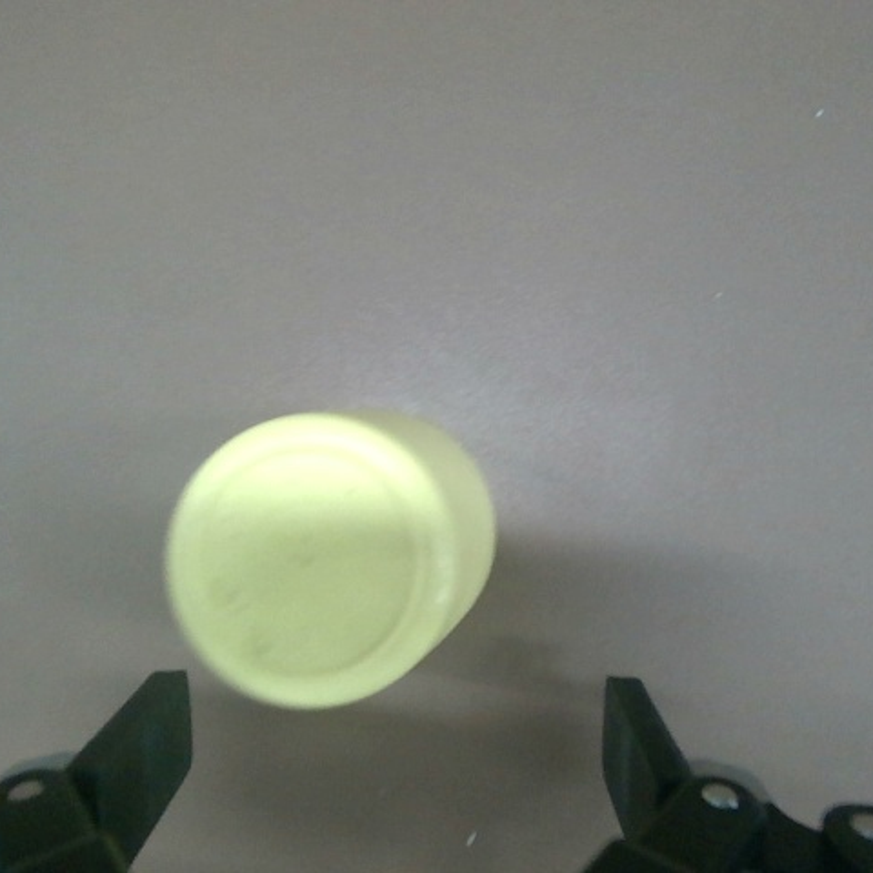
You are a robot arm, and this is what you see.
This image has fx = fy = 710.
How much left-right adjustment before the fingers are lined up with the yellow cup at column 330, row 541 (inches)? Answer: 0.5 to the left
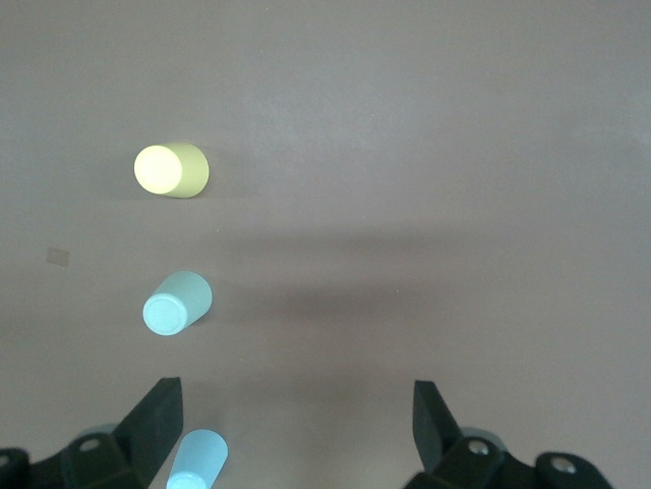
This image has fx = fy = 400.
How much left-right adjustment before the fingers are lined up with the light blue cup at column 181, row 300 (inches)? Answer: 6.8 to the left
